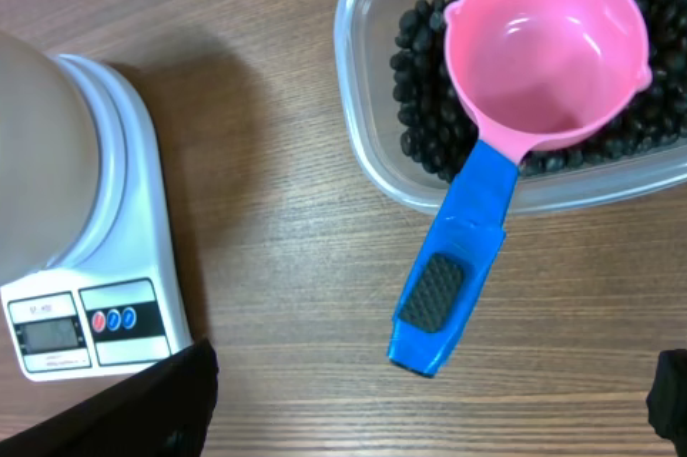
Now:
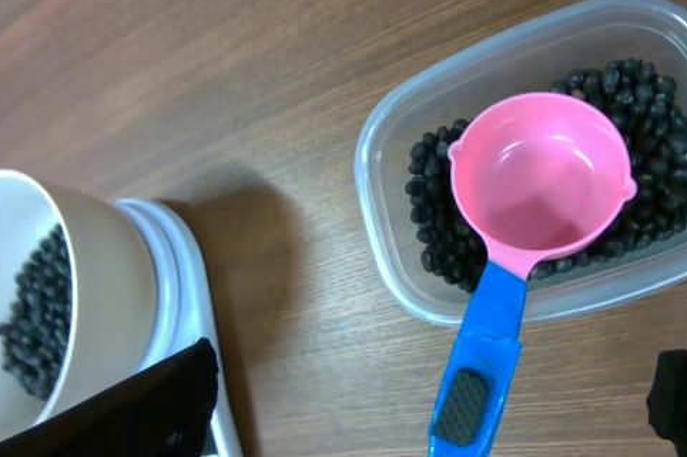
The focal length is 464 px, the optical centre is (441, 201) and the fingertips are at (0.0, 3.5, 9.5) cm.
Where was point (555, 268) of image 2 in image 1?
[544, 166]
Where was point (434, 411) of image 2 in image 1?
[401, 299]
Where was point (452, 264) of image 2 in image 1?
[434, 151]
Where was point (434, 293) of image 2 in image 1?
[412, 176]
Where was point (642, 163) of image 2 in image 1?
[657, 56]
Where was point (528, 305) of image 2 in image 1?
[516, 191]
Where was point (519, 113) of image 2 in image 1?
out of view
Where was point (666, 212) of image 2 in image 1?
[674, 114]
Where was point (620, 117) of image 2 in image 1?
[642, 1]
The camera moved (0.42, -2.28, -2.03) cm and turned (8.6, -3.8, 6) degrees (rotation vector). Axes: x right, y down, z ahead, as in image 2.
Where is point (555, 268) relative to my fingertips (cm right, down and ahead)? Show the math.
Match in image 1: (544, 166)
Lens distortion: small
With the camera's turn undone = (544, 166) rotated by (-8.6, 3.8, -6) degrees = (576, 223)
Shift in y = 223 - 268 = -45 px
Pixels from centre = 223 - 201 = 22 px
Depth = (focal length × move down - pixels from centre × move ahead) / shift = (464 × (-2.28) - 22 × (-2.03)) / (-45) = (-1057.92 - (-44.66)) / (-45) = -1013.26 / (-45) = 22.5 cm
Right of the camera = (x - centre x) × depth / focal length = (555 - 441) × 22.5 / 464 = 5.5 cm
Down from the camera = (y - centre y) × depth / focal length = (268 - 201) × 22.5 / 464 = 3.2 cm
Offset = (right, down, depth) - fingertips = (5.5, 3.2, 22.5) - (0.0, 3.5, 9.5) = (5.5, -0.3, 13.0) cm
Would the fingertips close on that exact spot? no
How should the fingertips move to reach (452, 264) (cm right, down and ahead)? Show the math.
Match in image 1: (434, 151)
Lens distortion: small
With the camera's turn undone = (434, 151) rotated by (-8.6, 3.8, -6) degrees = (463, 220)
Shift in y = 220 - 264 = -44 px
Pixels from centre = 220 - 201 = 19 px
Depth = (focal length × move down - pixels from centre × move ahead) / shift = (464 × (-2.28) - 19 × (-2.03)) / (-44) = (-1057.92 - (-38.57)) / (-44) = -1019.35 / (-44) = 23.2 cm
Right of the camera = (x - centre x) × depth / focal length = (452 - 441) × 23.2 / 464 = 0.5 cm
Down from the camera = (y - centre y) × depth / focal length = (264 - 201) × 23.2 / 464 = 3.1 cm
Offset = (right, down, depth) - fingertips = (0.5, 3.1, 23.2) - (0.0, 3.5, 9.5) = (0.5, -0.4, 13.7) cm
Would the fingertips close on that exact spot? no
